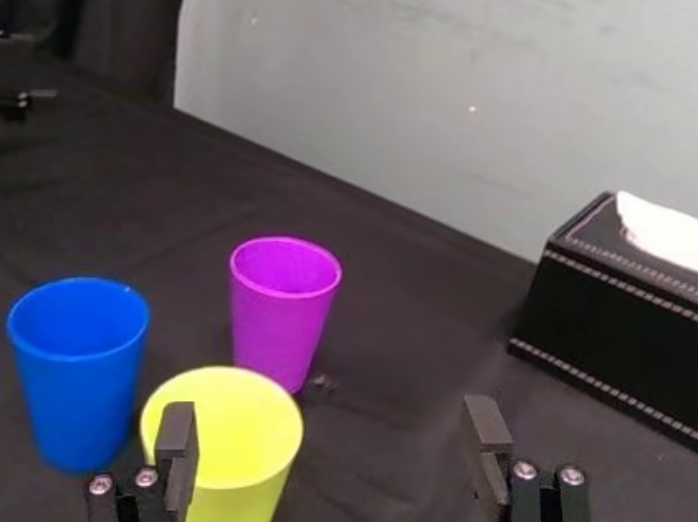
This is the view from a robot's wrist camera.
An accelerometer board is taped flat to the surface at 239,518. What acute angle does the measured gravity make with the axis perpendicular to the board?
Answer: 82 deg
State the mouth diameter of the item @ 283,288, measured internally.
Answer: 6.2 cm
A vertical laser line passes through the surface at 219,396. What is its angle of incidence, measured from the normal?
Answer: 76 deg
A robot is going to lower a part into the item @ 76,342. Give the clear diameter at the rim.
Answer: 6.1 cm
